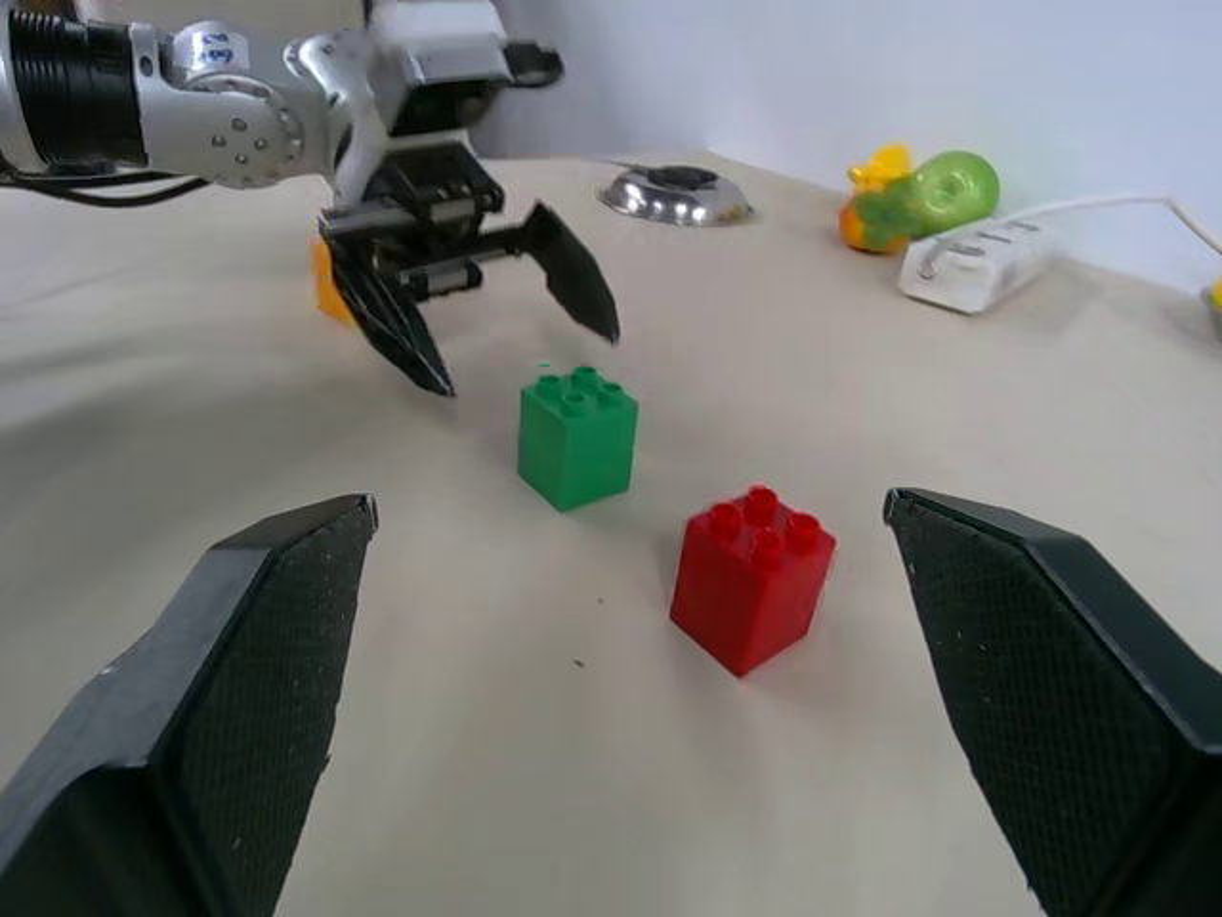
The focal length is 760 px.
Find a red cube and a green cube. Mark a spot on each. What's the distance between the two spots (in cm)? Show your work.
Red cube: pixel (757, 558), depth ≈ 20.1 cm
Green cube: pixel (579, 419), depth ≈ 26.2 cm
Offset in the image plane ≈ 6.3 cm
Depth offset = 26.2 − 20.1 = 6.1 cm
Distance = √(offset in the image plane² + depth offset²) = √(6.3² + 6.1²) = 8.8 cm
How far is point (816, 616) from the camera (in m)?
0.237
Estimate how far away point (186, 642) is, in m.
0.063
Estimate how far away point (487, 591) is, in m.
0.240
